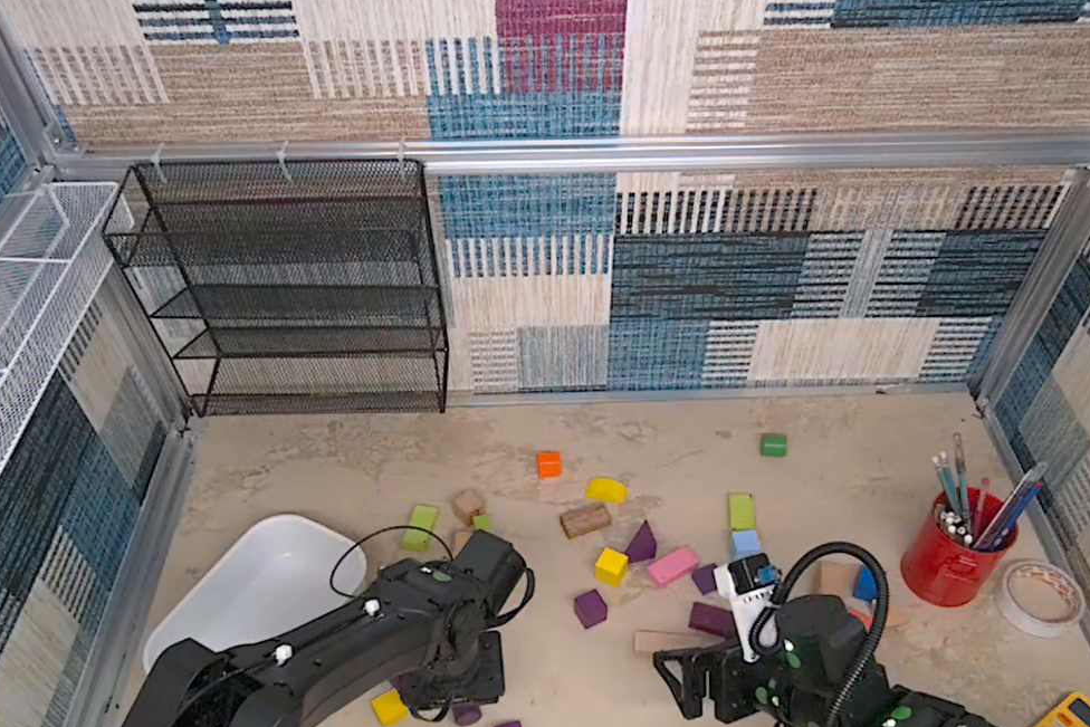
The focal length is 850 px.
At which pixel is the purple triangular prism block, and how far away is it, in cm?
(644, 545), 104.4 cm
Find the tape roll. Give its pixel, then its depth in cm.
(1038, 598), 101.7 cm
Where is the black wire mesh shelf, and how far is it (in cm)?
(265, 279), 110.8 cm
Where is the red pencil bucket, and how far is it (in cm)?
(952, 562), 94.2 cm
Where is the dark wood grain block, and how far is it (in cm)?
(583, 518), 108.6 cm
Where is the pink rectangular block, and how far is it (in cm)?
(675, 565), 103.8 cm
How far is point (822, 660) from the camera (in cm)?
66.5
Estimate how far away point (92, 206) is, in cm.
92.8
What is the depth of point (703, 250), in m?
1.091
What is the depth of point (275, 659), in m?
0.526
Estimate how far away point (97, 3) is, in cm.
83.3
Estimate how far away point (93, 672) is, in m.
1.025
